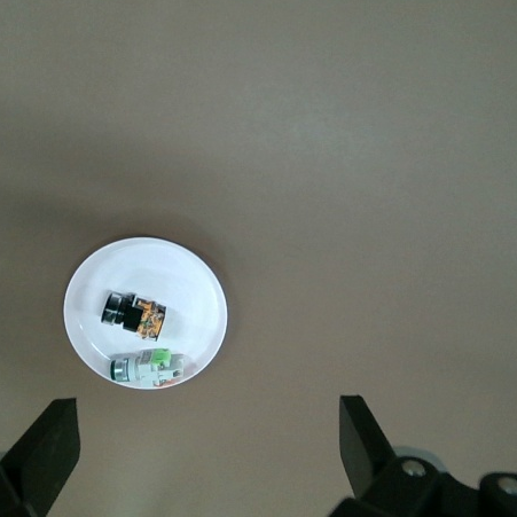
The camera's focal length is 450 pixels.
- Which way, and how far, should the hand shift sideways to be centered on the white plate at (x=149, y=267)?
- Just about 8.5 cm left.
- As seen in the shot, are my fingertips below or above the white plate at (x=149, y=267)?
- The fingertips appear below the white plate at (x=149, y=267) in the shot.
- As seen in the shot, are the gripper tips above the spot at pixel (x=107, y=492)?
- Yes.
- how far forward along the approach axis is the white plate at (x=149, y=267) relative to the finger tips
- The white plate at (x=149, y=267) is 34.0 cm ahead.
